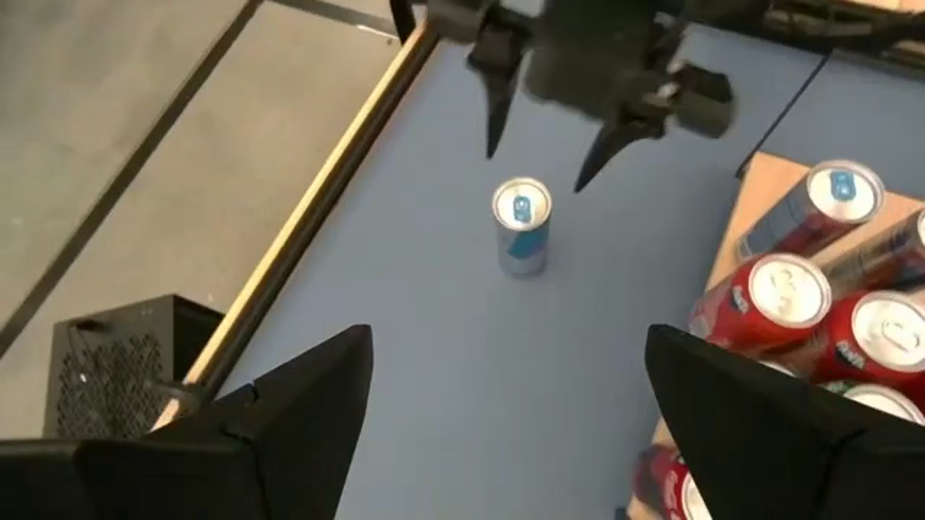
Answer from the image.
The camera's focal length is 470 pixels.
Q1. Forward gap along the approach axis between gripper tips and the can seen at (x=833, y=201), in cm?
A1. Around 23.8 centimeters forward.

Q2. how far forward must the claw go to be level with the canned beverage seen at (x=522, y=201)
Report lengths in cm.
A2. I'd say 31.8 centimeters.

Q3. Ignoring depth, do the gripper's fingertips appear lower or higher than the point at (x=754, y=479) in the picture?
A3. The gripper's fingertips are higher in the picture.

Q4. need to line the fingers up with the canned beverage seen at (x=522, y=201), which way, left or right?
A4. It's right for the canned beverage seen at (x=522, y=201).

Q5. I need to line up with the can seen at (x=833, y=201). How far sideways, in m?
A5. Just about 0.257 meters right.

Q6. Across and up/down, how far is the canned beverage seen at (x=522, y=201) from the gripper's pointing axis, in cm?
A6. Go 3.9 centimeters right and 3.4 centimeters down.

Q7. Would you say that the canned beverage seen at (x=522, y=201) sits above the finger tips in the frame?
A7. Yes.

